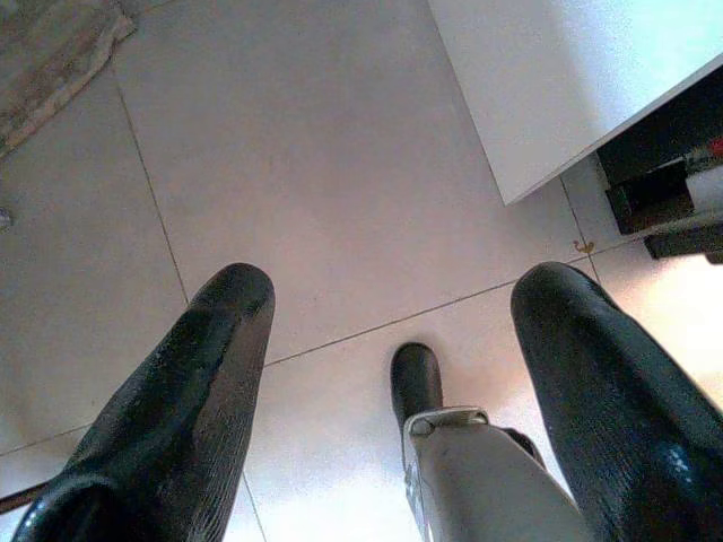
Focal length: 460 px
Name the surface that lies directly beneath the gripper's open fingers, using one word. Floor
hey which is further back, the point at [623, 410] or the point at [146, 213] The point at [146, 213]
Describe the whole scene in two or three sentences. The camera looks down past two black gripper fingers at a floor of large, pale tiles with thin dark joints. A white panel with dark items beside it is at the upper right, and a worn, brownish piece of material is in the upper left corner. A grey, leg-like part with a black rounded tip extends up from the bottom edge.
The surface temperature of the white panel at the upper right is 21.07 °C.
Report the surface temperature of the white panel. 21.07 °C
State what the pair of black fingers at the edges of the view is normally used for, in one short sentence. They are used to grasp and hold objects.
